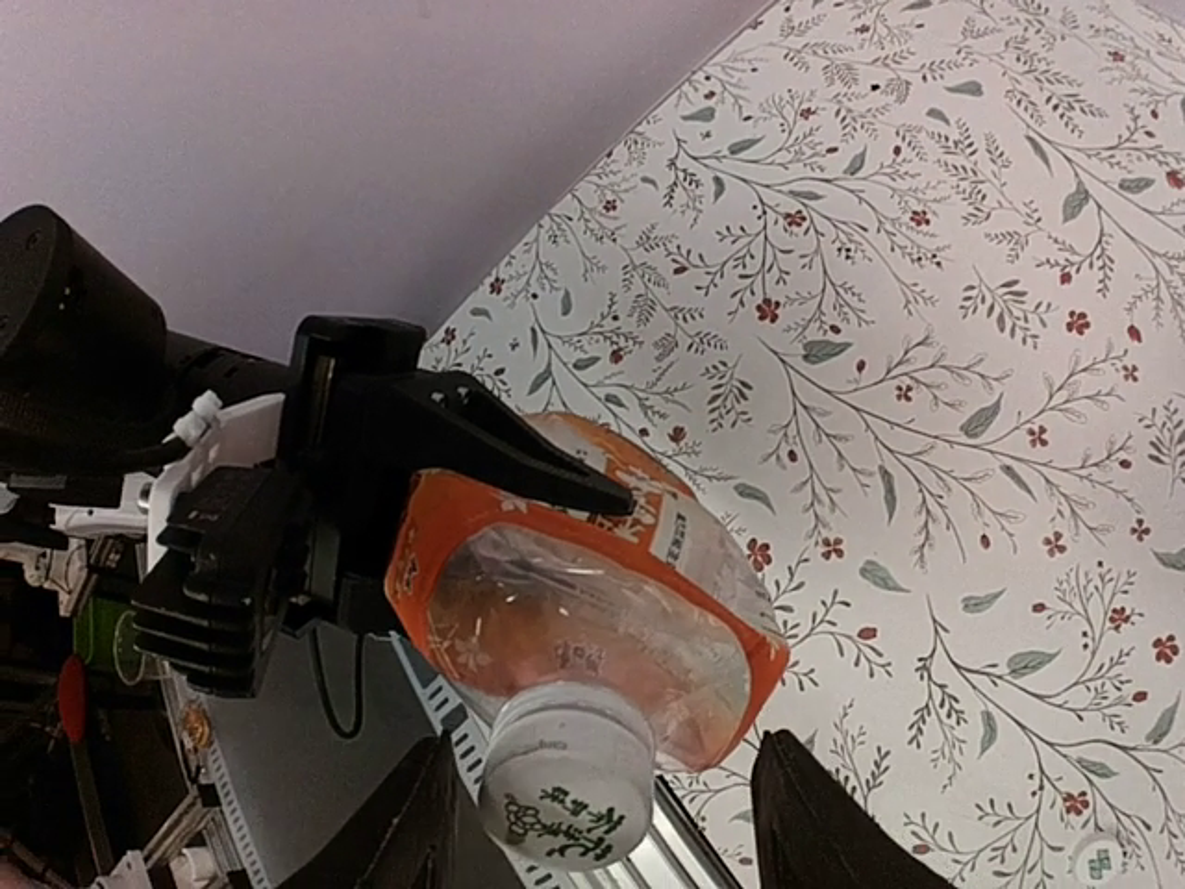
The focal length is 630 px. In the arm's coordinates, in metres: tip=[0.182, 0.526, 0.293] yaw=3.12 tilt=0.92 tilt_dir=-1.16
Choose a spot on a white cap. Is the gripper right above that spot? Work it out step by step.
White cap: pixel (565, 801)
Spot straight below the gripper: (603, 763)
Gap right in the image: about -0.004 m
Gap up in the image: about -0.006 m
Image right, in the arm's axes = (cos(yaw), sin(yaw)) = (cos(3.12), sin(3.12)) = (-1.000, 0.022)
Image up, in the arm's axes = (-sin(yaw), cos(yaw)) = (-0.022, -1.000)
Move = gap right * image right + gap up * image up = -0.004 * (-1.000, 0.022) + (-0.006) * (-0.022, -1.000) = (0.004, 0.006) m
Target = tip + move = (0.182, 0.526) + (0.004, 0.006) = (0.186, 0.532) m
Length of the move = sqrt(0.004^2 + 0.006^2) = 0.007 m
Lined up (within 0.02 m)? 0.007 < 0.02, so yes
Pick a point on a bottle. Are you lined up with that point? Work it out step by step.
Bottle: pixel (619, 652)
Spot straight below the gripper: (603, 763)
Gap right in the image: about -0.012 m (measured parallel to the ground, though from here the point appears right of the landing spot)
Gap up in the image: about 0.020 m
Image right, in the arm's axes = (cos(yaw), sin(yaw)) = (cos(3.12), sin(3.12)) = (-1.000, 0.022)
Image up, in the arm's axes = (-sin(yaw), cos(yaw)) = (-0.022, -1.000)
Move = gap right * image right + gap up * image up = -0.012 * (-1.000, 0.022) + 0.020 * (-0.022, -1.000) = (0.012, -0.020) m
Target = tip + move = (0.182, 0.526) + (0.012, -0.020) = (0.194, 0.506) m
Length of the move = sqrt(0.012^2 + (-0.020)^2) = 0.023 m
Lined up (within 0.02 m)? 0.023 >= 0.02, so no
